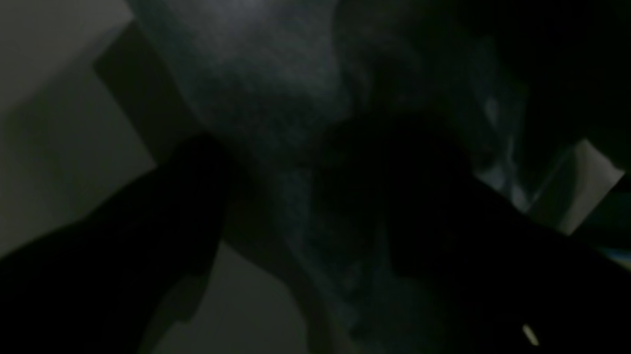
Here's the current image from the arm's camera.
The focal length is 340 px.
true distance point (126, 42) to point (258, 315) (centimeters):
9.7
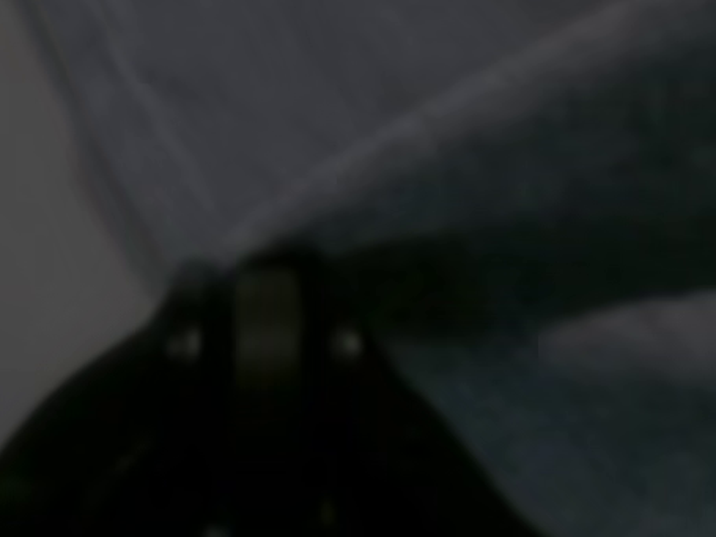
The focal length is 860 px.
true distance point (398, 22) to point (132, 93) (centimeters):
8.0
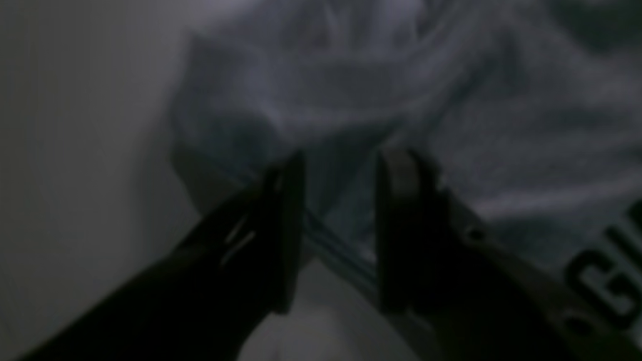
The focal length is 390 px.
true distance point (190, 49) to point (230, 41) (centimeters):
1.9
